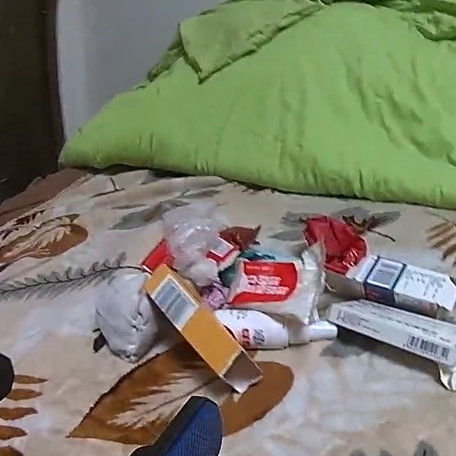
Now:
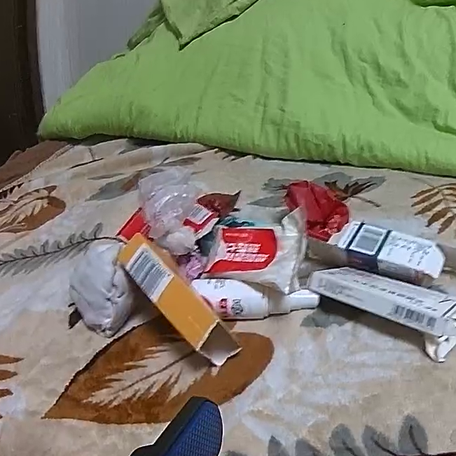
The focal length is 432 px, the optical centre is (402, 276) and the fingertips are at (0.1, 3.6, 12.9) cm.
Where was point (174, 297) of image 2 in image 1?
[198, 326]
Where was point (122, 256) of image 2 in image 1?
[147, 286]
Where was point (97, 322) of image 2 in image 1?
[121, 348]
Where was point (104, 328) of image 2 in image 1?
[128, 353]
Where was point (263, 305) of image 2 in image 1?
[284, 336]
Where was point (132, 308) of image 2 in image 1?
[156, 335]
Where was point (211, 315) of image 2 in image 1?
[234, 344]
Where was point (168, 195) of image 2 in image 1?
[192, 228]
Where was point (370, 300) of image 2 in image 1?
[386, 332]
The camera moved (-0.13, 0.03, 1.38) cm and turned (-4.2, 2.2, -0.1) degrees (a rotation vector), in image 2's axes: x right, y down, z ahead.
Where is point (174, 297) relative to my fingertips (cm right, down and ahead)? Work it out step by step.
In image 1: (198, 326)
Lens distortion: too large to triangulate
Depth ≈ 23.9 cm
Right of the camera ≈ -14.1 cm
Down from the camera ≈ 1.3 cm
From the fingertips = (right, down, depth) - fingertips = (-14.1, 1.3, 23.9) - (0.1, 3.6, 12.9) = (-14.2, -2.3, 11.0) cm
Is that point where the fingertips would close? no
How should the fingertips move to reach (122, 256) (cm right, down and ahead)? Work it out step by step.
In image 1: (147, 286)
Lens distortion: too large to triangulate
Depth ≈ 25.4 cm
Right of the camera ≈ -19.5 cm
Down from the camera ≈ -1.4 cm
From the fingertips = (right, down, depth) - fingertips = (-19.5, -1.4, 25.4) - (0.1, 3.6, 12.9) = (-19.6, -5.0, 12.5) cm
Is that point where the fingertips would close? no
